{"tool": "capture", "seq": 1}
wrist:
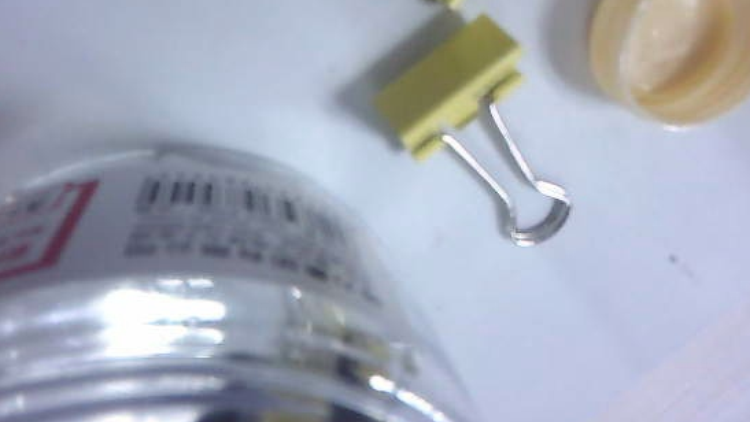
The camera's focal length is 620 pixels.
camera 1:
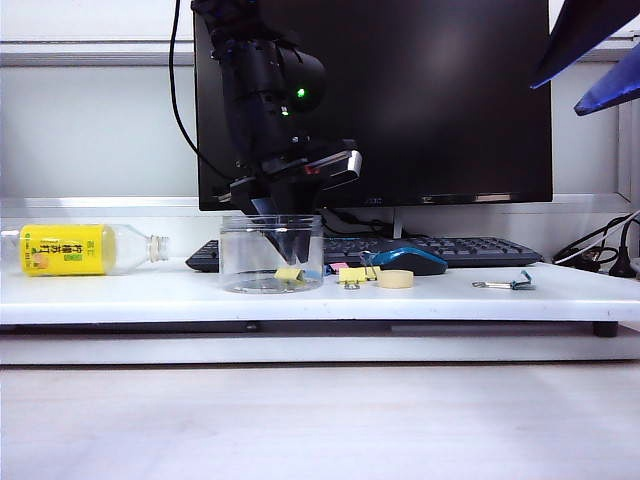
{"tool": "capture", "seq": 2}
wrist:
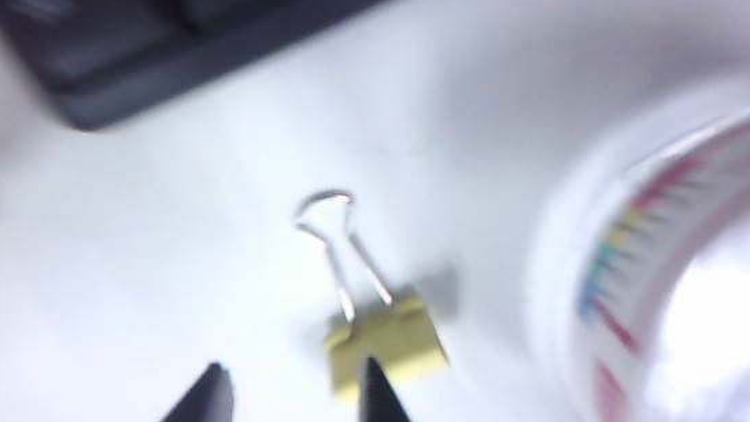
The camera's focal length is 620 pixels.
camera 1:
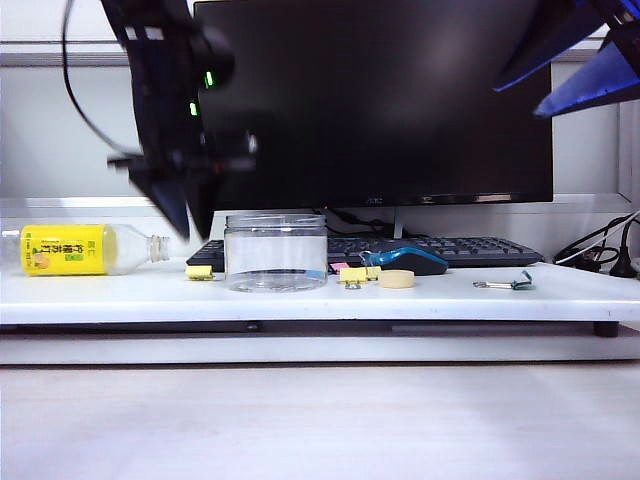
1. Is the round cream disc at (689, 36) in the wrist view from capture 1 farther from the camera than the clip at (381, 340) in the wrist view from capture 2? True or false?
false
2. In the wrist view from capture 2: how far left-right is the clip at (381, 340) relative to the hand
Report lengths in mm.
15 right
